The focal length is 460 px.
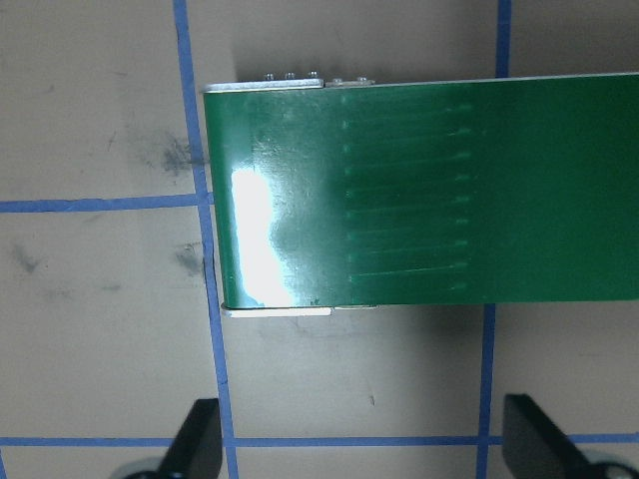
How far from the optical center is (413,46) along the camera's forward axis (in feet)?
1.156

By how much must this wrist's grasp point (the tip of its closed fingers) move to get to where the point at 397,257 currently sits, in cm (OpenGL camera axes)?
(4.0, 4.5, -16.6)

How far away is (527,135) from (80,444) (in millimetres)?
491

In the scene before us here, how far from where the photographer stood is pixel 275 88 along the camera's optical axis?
29.9 centimetres

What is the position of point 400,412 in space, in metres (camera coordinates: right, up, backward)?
(0.072, -0.162, -0.431)

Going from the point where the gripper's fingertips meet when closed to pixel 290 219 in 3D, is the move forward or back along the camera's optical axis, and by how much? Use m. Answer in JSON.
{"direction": "forward", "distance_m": 0.162}

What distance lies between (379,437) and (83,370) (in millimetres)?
288

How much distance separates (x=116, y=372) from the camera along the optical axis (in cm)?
43.6

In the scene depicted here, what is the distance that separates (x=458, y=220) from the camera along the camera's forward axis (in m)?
0.318

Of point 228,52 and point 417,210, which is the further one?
point 228,52

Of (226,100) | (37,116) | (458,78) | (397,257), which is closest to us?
(226,100)

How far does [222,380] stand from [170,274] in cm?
11.1

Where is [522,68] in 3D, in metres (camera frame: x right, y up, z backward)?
(0.152, 0.130, -0.352)

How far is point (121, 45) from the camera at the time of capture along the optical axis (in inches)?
14.30

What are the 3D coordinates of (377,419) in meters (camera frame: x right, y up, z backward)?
(0.051, -0.170, -0.434)

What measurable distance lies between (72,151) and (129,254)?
98mm

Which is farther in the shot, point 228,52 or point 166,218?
point 166,218

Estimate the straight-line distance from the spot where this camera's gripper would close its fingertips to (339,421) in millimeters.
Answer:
299

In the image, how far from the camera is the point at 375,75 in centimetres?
35.9

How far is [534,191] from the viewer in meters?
0.312

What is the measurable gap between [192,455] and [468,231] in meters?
0.252

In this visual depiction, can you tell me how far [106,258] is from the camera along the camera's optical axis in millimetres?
408

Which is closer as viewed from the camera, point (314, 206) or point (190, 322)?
point (314, 206)

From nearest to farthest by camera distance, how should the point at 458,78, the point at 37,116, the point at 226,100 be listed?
the point at 226,100 < the point at 458,78 < the point at 37,116

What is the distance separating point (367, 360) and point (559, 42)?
0.992 feet

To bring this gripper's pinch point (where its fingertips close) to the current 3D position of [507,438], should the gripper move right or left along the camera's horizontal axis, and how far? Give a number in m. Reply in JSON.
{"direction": "right", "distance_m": 0.045}

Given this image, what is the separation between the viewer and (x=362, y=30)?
35.2 cm
